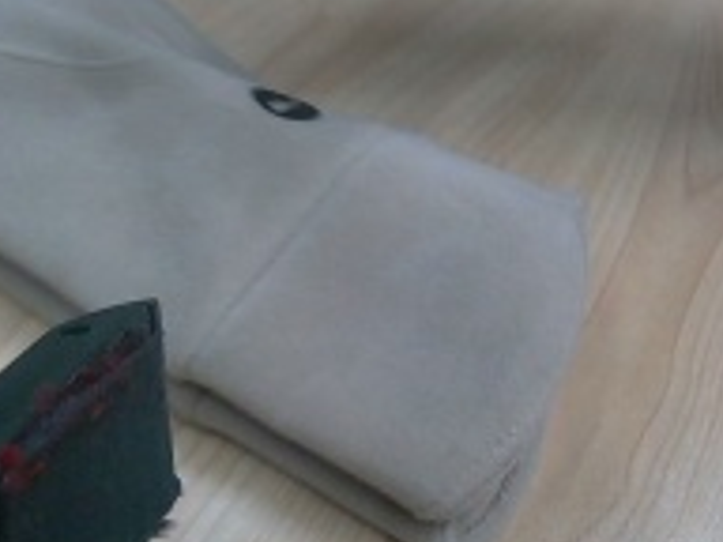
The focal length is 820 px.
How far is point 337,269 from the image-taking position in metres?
0.161

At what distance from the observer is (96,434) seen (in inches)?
3.11

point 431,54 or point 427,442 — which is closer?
point 427,442

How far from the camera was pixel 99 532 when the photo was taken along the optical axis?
0.262 ft

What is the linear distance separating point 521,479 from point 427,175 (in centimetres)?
6.5

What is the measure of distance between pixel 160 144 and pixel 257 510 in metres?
0.082

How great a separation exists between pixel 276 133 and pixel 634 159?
10.6 cm

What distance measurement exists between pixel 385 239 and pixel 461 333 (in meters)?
0.025

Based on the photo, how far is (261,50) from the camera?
25.2 cm

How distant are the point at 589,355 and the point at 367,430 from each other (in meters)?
0.059

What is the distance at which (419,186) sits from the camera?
0.171m

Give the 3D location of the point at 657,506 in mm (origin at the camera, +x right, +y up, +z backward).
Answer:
(57, -45, -150)

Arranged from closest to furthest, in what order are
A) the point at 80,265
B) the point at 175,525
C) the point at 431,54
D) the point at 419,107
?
the point at 175,525 → the point at 80,265 → the point at 419,107 → the point at 431,54

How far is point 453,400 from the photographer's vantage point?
0.148 m

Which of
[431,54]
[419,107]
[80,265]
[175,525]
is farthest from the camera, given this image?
[431,54]

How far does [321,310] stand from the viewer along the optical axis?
0.516 feet

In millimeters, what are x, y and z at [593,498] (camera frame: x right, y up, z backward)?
(44, -43, -151)

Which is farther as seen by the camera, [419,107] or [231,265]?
[419,107]

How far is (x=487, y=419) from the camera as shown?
0.480 ft

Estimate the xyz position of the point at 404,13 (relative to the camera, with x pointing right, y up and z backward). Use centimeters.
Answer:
(1.5, 8.4, -27.3)

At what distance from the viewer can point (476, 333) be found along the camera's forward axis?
15.6 cm

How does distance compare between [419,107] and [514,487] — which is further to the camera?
[419,107]

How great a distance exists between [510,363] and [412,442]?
0.025 m
